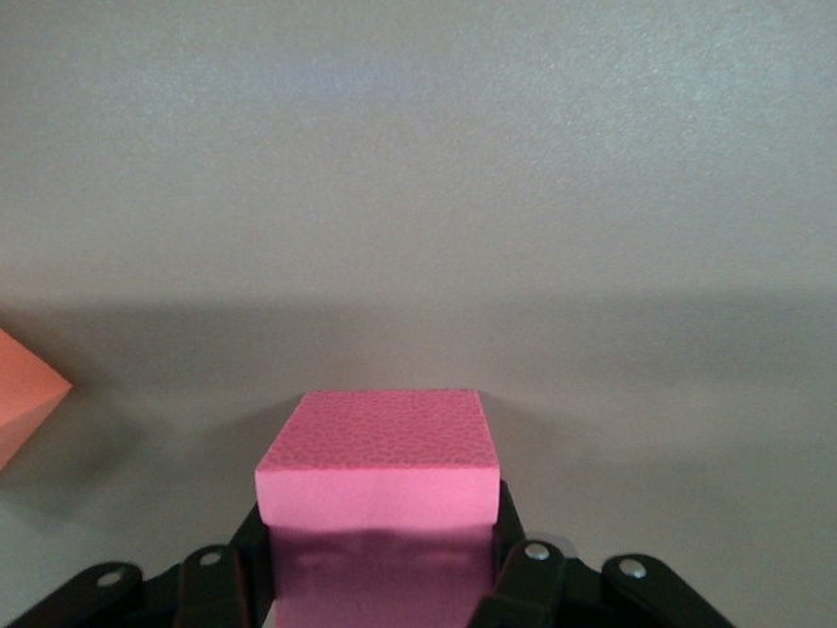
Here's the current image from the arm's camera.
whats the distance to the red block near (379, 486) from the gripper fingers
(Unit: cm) 4.4
